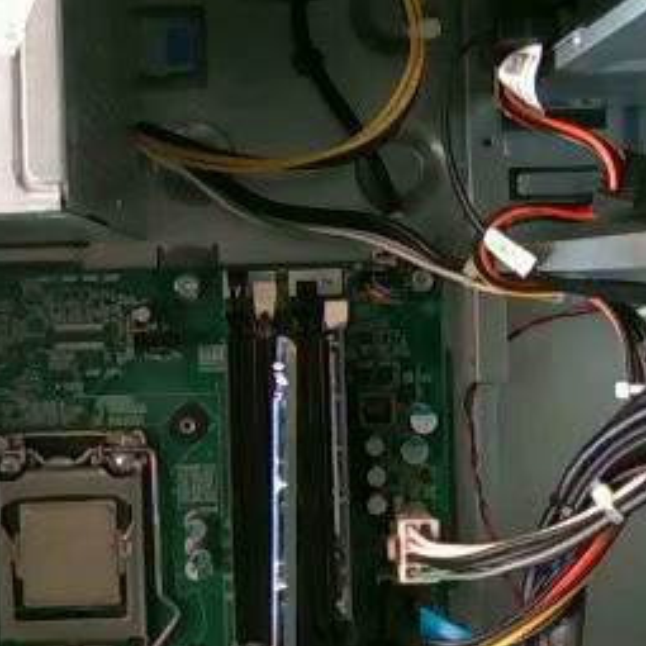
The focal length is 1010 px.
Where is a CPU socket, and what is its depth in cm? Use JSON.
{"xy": [67, 490], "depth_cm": 31.0}
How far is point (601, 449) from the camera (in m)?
0.264
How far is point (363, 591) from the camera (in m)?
0.303
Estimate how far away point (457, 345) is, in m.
0.324
